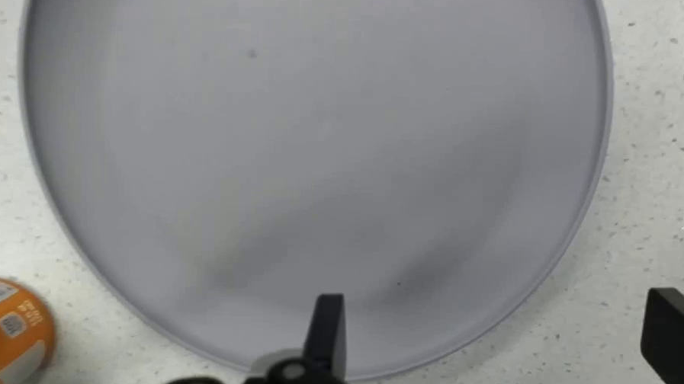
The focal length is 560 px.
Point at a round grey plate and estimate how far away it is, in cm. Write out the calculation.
Pixel: (309, 139)
Edge pixels: (43, 180), (595, 180)
Span in the image = 595 - 43 = 552 px
Real span ≈ 25.9 cm
Distance = focal length * real span / span in the image = 560 * 25.9 / 552 = 26.3 cm
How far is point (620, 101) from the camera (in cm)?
26.4
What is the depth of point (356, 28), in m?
0.25
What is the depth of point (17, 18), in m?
0.25
